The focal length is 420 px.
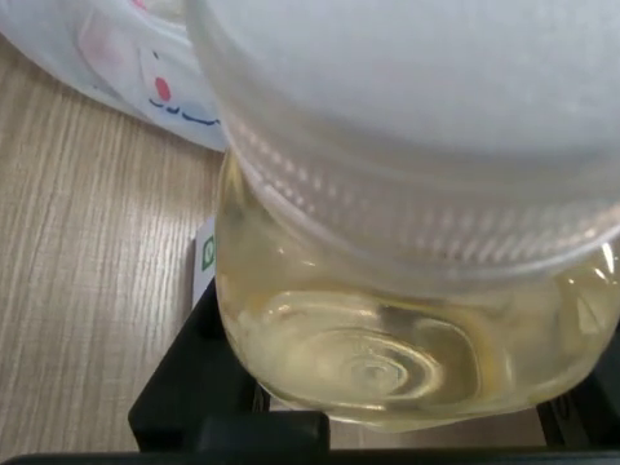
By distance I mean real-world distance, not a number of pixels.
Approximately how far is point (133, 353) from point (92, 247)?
5.9 centimetres

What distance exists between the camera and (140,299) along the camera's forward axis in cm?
22.9

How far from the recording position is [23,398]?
0.19 m

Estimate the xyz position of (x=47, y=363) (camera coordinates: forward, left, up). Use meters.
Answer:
(0.197, 0.115, -0.058)

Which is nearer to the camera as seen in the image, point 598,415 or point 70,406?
point 598,415

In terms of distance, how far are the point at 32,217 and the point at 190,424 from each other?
0.20m

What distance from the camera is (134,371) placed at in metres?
0.21

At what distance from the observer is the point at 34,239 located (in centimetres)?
21.8

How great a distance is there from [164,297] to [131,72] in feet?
0.43

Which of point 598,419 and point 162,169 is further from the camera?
point 162,169

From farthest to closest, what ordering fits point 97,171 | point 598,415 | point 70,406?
point 97,171 → point 70,406 → point 598,415

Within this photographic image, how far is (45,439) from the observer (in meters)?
0.18

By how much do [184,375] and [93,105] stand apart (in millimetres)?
240

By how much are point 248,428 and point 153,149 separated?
0.24m

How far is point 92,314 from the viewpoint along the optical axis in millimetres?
215

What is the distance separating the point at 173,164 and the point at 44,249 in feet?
0.29

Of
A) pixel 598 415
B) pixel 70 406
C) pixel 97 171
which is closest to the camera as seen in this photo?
pixel 598 415

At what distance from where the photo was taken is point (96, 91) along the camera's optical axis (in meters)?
0.26

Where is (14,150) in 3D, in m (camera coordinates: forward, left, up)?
(0.232, 0.151, 0.042)

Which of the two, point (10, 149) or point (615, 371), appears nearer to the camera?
point (615, 371)

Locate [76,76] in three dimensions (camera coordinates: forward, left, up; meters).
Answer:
(0.257, 0.134, 0.090)

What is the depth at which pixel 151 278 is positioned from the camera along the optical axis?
0.779 feet

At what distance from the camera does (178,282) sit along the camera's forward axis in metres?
0.24
